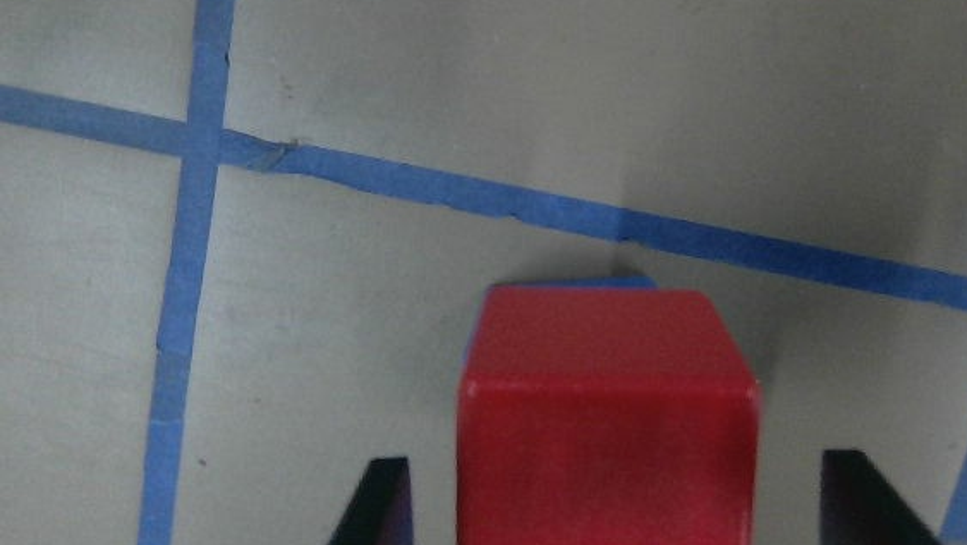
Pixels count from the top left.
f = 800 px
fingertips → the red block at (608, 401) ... 4 cm.
